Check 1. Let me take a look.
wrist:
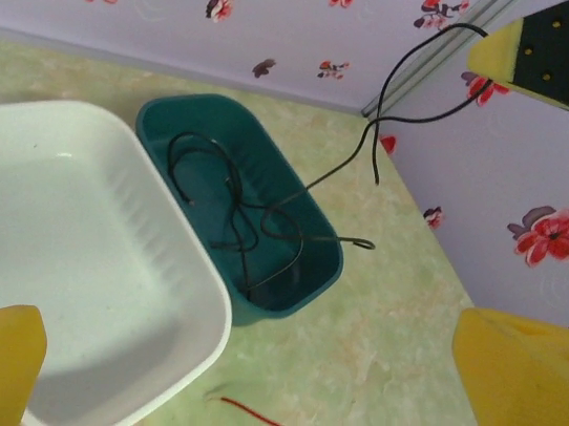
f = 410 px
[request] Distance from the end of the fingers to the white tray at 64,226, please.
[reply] 30.1 centimetres
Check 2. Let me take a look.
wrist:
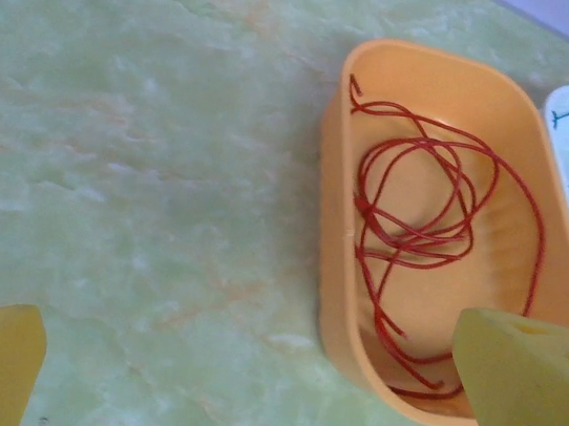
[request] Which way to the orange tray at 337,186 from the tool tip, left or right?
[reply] right
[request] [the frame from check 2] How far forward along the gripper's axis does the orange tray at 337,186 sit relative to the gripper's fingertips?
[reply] 14.8 centimetres
